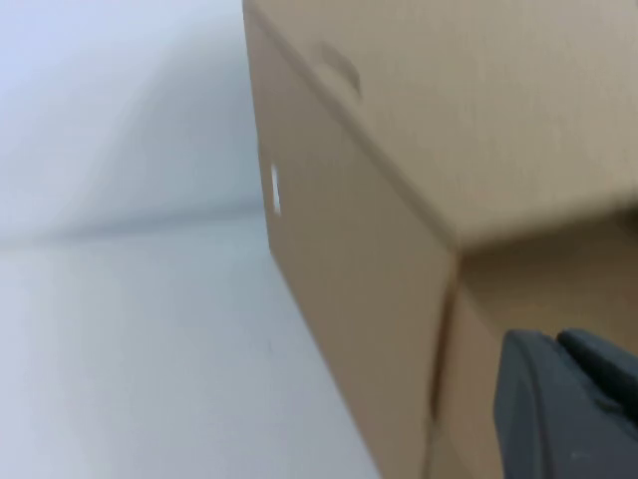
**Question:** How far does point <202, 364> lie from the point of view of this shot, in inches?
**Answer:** 21.7 in, roughly.

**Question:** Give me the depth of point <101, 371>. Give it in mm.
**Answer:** Point <101, 371> sits about 553 mm away.

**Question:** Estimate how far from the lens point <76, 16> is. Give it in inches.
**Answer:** 22.1 in or so.

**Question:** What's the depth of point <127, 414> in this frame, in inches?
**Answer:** Point <127, 414> sits about 20.3 in away.

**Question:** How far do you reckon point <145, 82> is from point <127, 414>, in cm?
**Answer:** Best guess: 32.2 cm.

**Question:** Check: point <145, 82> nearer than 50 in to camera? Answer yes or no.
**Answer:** Yes.

